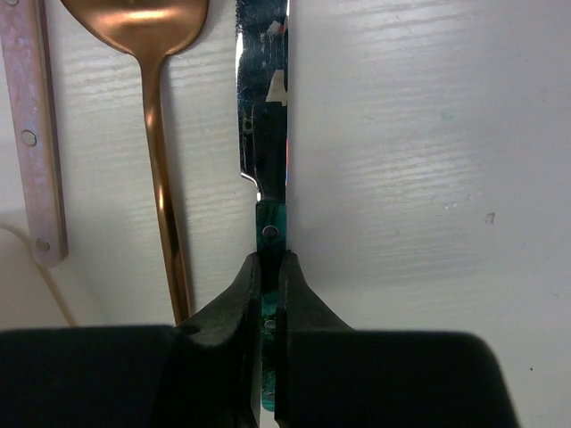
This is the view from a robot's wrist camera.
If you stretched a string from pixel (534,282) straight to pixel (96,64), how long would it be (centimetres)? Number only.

19.3

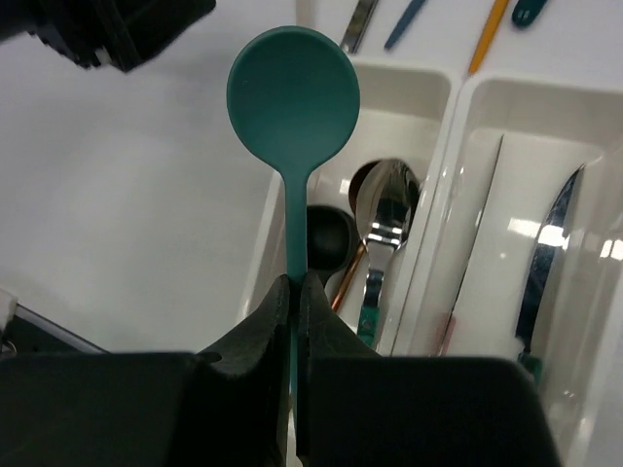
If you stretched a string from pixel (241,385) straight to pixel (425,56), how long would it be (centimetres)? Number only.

28.3

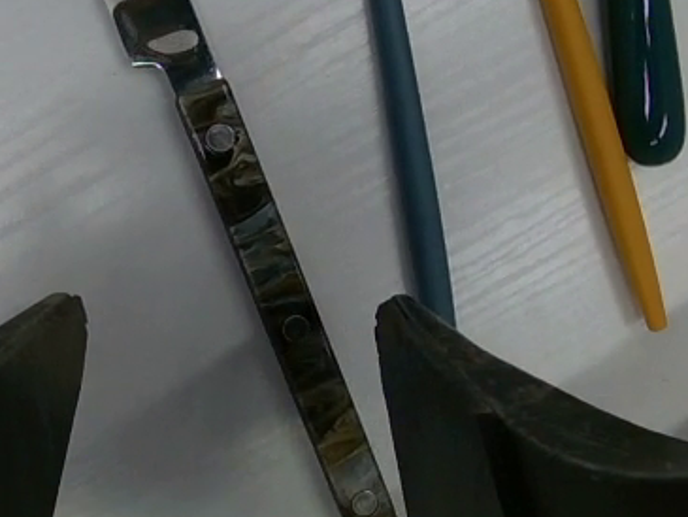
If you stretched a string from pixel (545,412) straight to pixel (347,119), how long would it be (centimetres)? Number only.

9.9

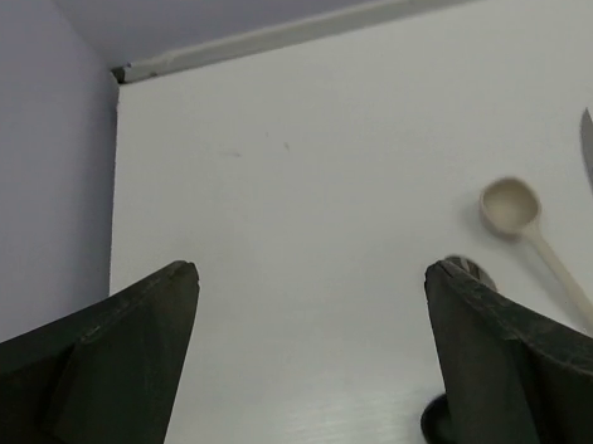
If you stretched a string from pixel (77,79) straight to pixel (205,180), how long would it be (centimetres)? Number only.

20.3

